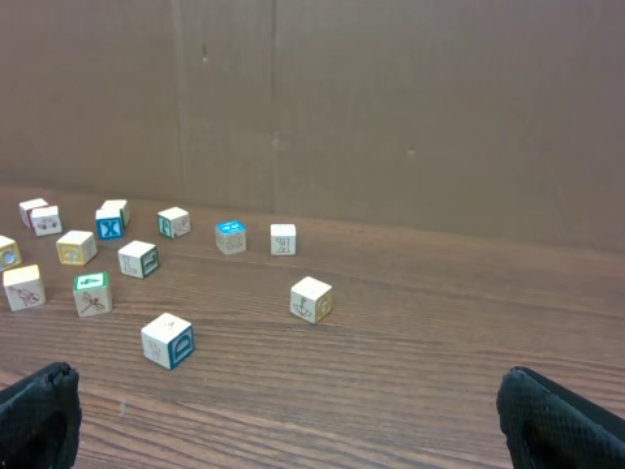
1. In the frame, is the pale cube at column 91, row 288 to the right or to the left of the white cube at column 309, row 292?
Left.
2. Does the block at column 167, row 338 need moving right or left to be centred horizontally in the frame?
Right.
3. Is the pale cube at column 91, row 288 too wide to fit in a gripper that opens to 7 cm? (yes/no)
No.
4. If the gripper fingers can only open to 2 cm, is the block at column 167, row 338 too wide to fit between them? (yes/no)
Yes.
5. Would the white cube at column 309, row 292 be too wide to fit between fingers spread 2 cm apart? (yes/no)
Yes.
